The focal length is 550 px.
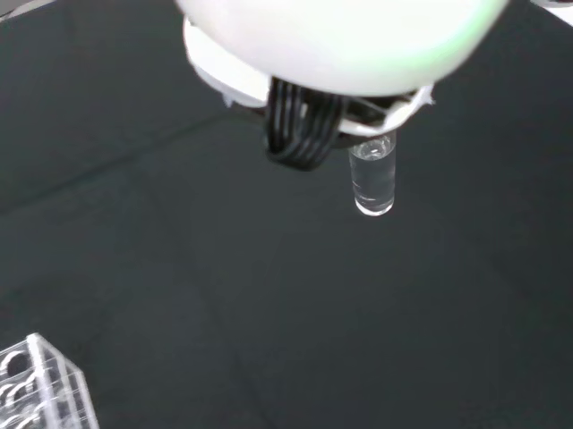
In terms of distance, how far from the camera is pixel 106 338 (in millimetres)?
443

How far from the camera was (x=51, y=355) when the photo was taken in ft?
1.382

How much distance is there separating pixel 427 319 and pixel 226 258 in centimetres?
17.5

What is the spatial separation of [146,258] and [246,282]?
0.313ft

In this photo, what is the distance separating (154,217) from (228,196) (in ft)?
0.235

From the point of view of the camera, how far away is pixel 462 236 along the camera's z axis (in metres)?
0.469

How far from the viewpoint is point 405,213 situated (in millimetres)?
488

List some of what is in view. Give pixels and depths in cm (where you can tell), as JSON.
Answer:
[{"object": "test tube", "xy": [373, 183]}, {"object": "black cloth", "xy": [269, 296], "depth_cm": 45.2}]

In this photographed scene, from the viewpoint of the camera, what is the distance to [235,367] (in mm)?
419

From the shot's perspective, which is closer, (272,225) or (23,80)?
(272,225)

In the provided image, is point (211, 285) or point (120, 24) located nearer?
point (211, 285)

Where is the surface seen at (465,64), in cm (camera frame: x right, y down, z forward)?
(19.0, -16.4, 59.7)

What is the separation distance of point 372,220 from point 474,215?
0.089 m

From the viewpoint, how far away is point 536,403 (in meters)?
0.385

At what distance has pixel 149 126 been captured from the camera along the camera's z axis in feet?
1.914

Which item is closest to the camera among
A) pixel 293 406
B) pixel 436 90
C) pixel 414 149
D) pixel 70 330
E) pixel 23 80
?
pixel 293 406

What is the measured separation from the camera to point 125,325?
448 mm

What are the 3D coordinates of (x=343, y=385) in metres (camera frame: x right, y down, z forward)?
(0.040, 0.126, 0.404)
